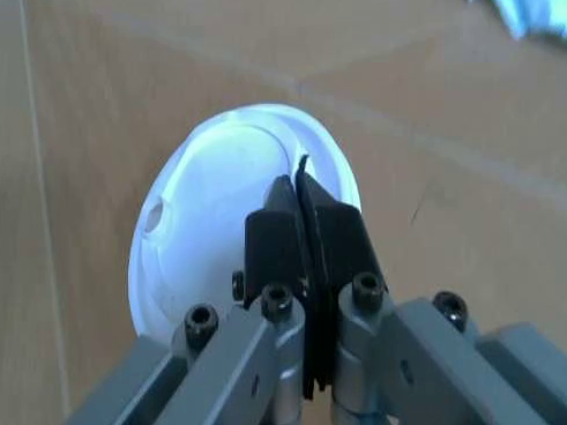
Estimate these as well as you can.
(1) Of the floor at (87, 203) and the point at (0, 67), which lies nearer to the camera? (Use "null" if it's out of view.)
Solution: The floor at (87, 203)
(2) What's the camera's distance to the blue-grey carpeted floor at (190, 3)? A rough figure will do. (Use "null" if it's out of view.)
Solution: null
